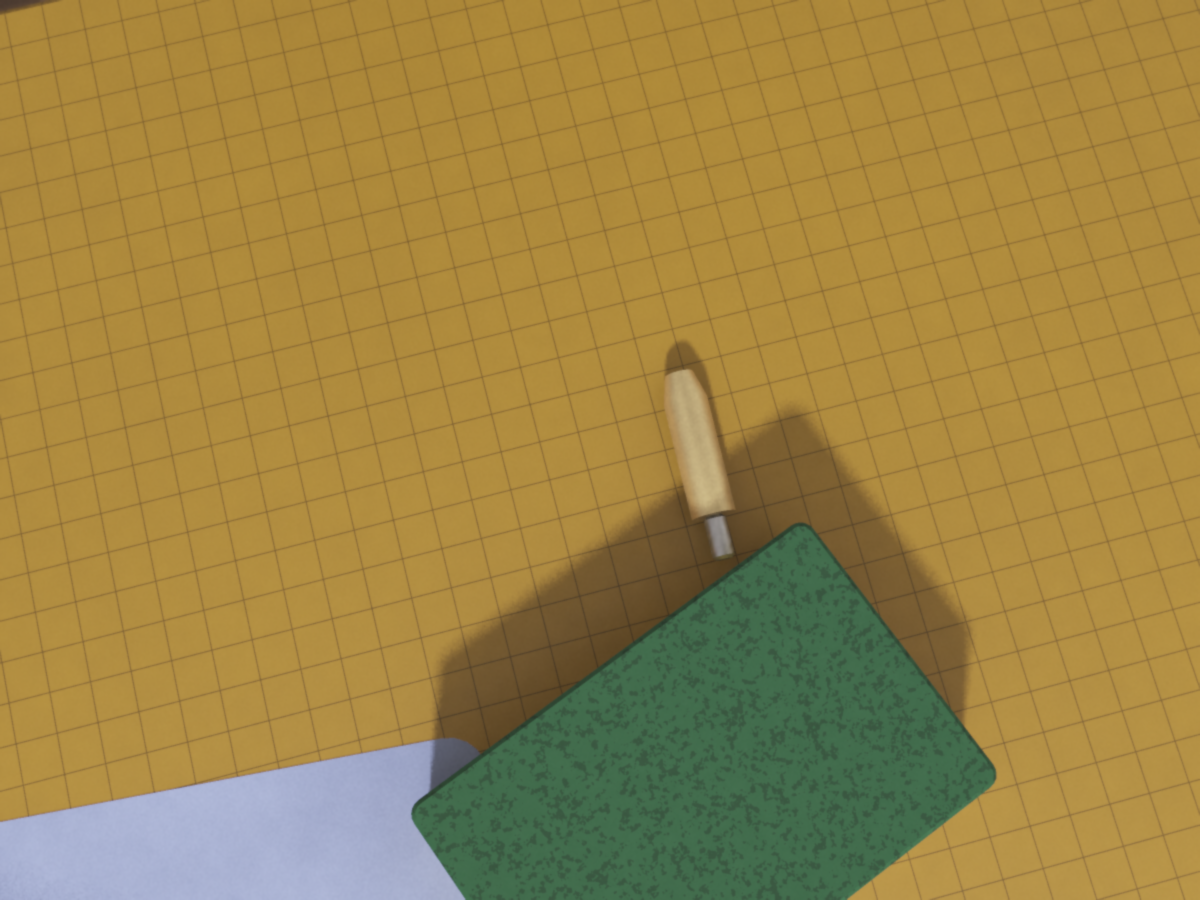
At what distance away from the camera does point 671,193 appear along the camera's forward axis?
0.356 m

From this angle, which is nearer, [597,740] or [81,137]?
[597,740]

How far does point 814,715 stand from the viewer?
0.979 feet

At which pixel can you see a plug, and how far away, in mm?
(699,459), 330 mm

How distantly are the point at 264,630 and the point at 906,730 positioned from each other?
15.5 centimetres

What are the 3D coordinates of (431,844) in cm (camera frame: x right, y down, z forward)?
(-3.6, 8.5, 29.3)

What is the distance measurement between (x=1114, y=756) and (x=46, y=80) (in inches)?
12.73

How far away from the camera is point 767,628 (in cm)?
30.2

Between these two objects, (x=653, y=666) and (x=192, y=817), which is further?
(x=192, y=817)

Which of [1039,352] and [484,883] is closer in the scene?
[484,883]

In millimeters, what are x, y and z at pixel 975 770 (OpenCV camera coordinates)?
(82, 70, 296)

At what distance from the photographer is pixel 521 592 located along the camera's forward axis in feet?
1.099

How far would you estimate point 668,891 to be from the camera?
291 mm

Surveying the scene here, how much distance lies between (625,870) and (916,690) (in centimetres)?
7.5

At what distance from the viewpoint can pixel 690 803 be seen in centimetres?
29.5

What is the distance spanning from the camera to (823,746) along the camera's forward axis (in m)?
0.297

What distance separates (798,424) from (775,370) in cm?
1.5

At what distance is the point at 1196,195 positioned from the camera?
1.166ft
